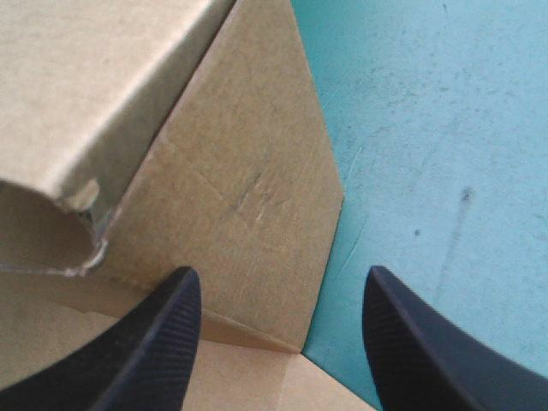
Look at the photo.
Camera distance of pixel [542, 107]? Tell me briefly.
The distance from the camera to pixel [542, 107] is 10.5 in.
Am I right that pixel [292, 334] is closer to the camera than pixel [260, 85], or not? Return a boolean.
False
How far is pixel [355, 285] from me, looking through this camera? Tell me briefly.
Judging by eye, pixel [355, 285] is 10.2 in from the camera.
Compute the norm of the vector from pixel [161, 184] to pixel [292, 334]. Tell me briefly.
distance from pixel [161, 184] to pixel [292, 334] is roughly 6.1 in
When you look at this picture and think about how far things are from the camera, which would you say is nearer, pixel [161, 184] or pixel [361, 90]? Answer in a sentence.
In the comparison between pixel [161, 184] and pixel [361, 90], the closer to the camera is pixel [161, 184].
